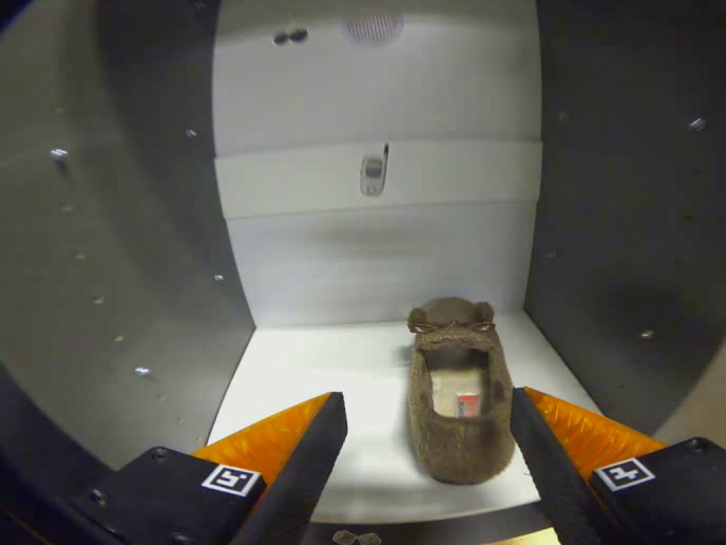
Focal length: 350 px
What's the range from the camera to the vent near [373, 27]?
25.7 centimeters.

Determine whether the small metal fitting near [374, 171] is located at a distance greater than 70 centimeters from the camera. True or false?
False.

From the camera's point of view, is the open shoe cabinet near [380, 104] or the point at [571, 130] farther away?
The open shoe cabinet near [380, 104].

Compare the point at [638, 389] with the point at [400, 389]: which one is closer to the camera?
The point at [638, 389].

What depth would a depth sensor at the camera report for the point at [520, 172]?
31.2 centimeters.

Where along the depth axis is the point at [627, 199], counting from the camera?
17.8 centimeters.

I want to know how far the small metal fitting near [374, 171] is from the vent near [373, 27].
17.3 centimeters.

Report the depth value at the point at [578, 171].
23.5 centimeters.

